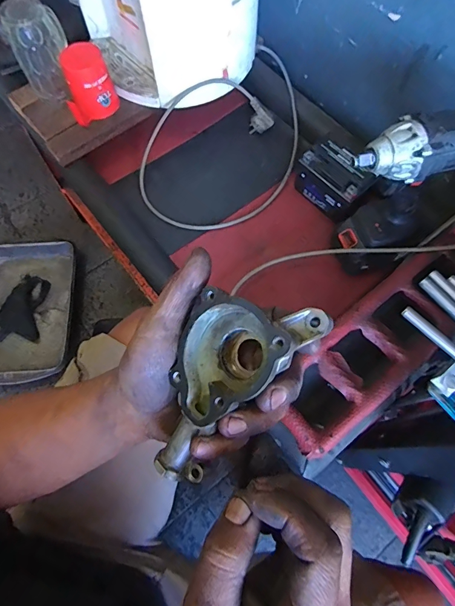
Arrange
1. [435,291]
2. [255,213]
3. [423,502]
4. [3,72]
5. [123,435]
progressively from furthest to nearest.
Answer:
[3,72], [255,213], [423,502], [435,291], [123,435]

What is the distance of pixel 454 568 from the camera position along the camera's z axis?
25.84 inches

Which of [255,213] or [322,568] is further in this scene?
[255,213]

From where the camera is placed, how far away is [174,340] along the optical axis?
0.24 metres

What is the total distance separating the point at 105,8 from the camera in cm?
61.6

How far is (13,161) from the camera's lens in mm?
1106

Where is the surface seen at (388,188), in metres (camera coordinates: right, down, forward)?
(0.198, -0.140, 0.459)

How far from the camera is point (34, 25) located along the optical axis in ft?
1.76

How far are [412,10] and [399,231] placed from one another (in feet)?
0.91

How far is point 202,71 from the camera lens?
1.955 ft

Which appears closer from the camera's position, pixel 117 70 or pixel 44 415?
pixel 44 415

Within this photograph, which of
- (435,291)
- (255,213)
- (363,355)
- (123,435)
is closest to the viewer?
(123,435)

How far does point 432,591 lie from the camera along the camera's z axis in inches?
19.65

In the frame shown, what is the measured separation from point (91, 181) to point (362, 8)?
481 millimetres

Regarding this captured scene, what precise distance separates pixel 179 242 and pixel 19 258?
55.8 cm

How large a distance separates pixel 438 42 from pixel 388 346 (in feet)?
1.28

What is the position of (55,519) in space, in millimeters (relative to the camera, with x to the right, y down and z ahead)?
(-198, 250, 429)

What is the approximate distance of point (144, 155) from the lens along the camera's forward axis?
2.120ft

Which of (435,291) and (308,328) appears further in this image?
(435,291)

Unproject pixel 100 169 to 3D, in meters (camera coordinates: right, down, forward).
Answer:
(-0.219, -0.229, 0.640)

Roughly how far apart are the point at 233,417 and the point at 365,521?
70.3cm

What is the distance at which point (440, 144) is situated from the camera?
381mm

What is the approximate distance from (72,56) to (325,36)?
39.6 centimetres
